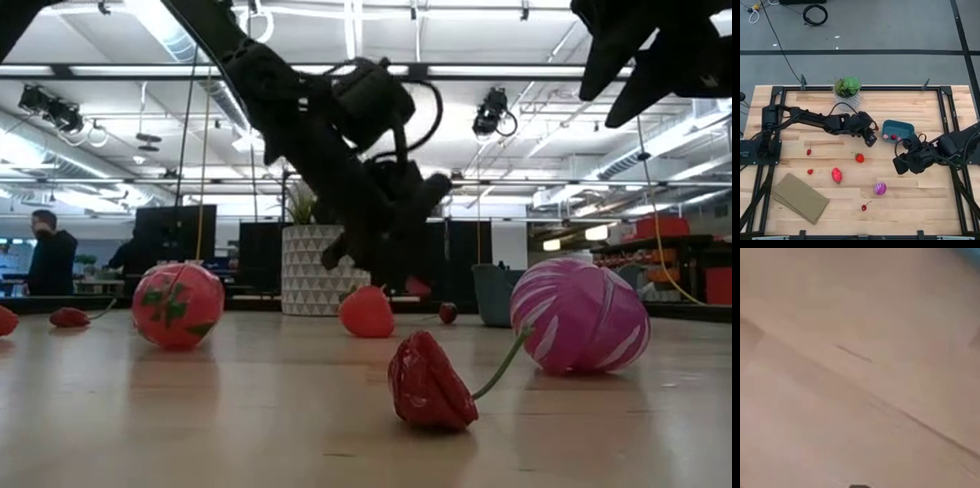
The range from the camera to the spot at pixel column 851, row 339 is 274mm.
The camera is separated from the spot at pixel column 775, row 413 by 273mm.
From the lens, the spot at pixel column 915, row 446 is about 258mm away.
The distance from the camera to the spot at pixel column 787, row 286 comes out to 287mm.
